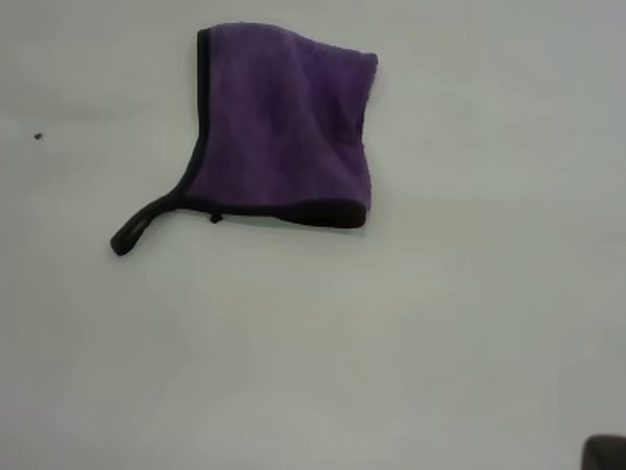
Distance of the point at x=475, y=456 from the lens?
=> Looks like 48 centimetres.
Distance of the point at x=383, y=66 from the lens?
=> Looks like 61 centimetres.
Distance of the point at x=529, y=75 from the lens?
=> Looks like 61 centimetres.
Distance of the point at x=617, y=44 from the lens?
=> Looks like 62 centimetres.
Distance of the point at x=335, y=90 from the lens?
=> Looks like 58 centimetres.
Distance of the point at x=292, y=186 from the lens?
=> Looks like 55 centimetres.
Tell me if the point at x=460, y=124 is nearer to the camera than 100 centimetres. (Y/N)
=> Y
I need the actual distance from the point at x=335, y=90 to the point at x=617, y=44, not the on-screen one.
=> Somewhere around 18 centimetres.
